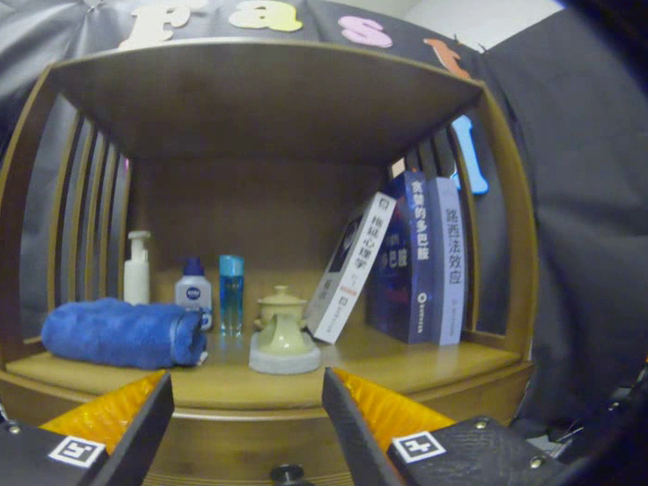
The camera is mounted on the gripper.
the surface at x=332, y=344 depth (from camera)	0.400 metres
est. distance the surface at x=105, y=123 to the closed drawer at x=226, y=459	0.523 metres
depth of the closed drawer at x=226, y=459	0.172 metres
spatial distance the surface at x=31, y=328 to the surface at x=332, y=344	0.632 metres
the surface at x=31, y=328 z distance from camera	0.393 metres
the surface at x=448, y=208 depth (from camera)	0.394 metres
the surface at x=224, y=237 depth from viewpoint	0.551 metres
